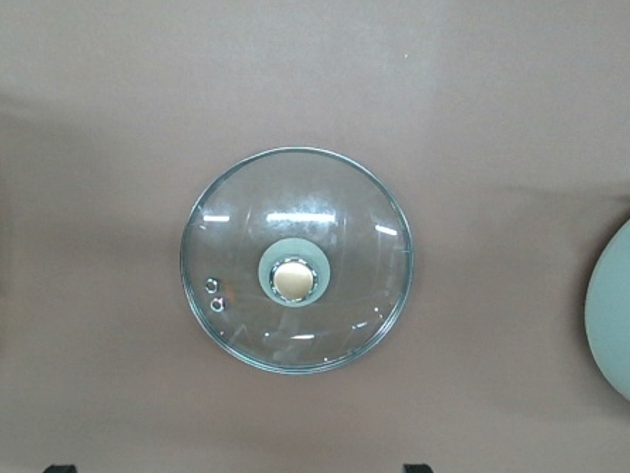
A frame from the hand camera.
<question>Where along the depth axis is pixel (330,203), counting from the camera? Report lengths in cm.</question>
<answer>55.9 cm</answer>
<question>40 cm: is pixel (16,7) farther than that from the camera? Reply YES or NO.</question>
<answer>YES</answer>
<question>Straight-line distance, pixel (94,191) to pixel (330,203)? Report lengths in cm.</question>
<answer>24.2 cm</answer>
